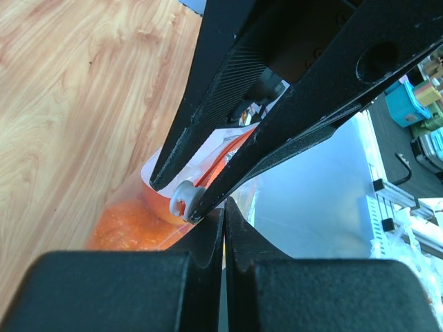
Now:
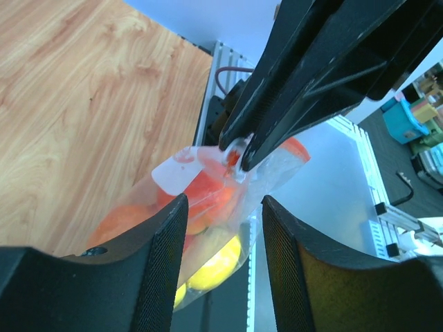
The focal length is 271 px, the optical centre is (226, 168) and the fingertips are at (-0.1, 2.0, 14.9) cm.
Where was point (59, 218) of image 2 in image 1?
[61, 178]
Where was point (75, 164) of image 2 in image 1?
[76, 126]
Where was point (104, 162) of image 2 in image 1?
[104, 126]
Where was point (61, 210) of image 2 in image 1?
[62, 171]
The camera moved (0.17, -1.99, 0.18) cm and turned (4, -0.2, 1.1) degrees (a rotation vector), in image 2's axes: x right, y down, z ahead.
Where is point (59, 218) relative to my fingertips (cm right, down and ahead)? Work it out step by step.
In image 1: (61, 178)
Lens distortion: small
Without the rotation = (61, 178) rotated by (-4, 0.2, -1.1) degrees = (62, 200)
Shift in y = 200 - 218 = -18 px
Pixels from centre = 200 - 168 = 32 px
Depth = (focal length * move down - pixels from centre * move ahead) / shift = (271 * (-1.99) - 32 * 0.18) / (-18) = (-539.29 - 5.76) / (-18) = -545.05 / (-18) = 30.3 cm
Right of the camera ≈ -18.9 cm
Down from the camera ≈ 5.8 cm
Offset = (right, down, depth) - fingertips = (-18.9, 5.8, 30.3) - (-0.1, 2.0, 14.9) = (-18.8, 3.8, 15.4) cm
Would the fingertips close on that exact spot? no
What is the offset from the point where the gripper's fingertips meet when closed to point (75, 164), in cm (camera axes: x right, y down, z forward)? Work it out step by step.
In image 1: (76, 126)
Lens distortion: small
Without the rotation = (76, 126) rotated by (-4, 0.2, -1.1) degrees = (78, 148)
Shift in y = 148 - 164 = -16 px
Pixels from centre = 148 - 168 = -20 px
Depth = (focal length * move down - pixels from centre * move ahead) / shift = (271 * (-1.99) - (-20) * 0.18) / (-16) = (-539.29 - (-3.6)) / (-16) = -535.69 / (-16) = 33.5 cm
Right of the camera = (x - centre x) * depth / focal length = (75 - 226) * 33.5 / 271 = -18.7 cm
Down from the camera = (y - centre y) * depth / focal length = (164 - 168) * 33.5 / 271 = -0.5 cm
Offset = (right, down, depth) - fingertips = (-18.7, -0.5, 33.5) - (-0.1, 2.0, 14.9) = (-18.6, -2.5, 18.6) cm
Would the fingertips close on that exact spot? no
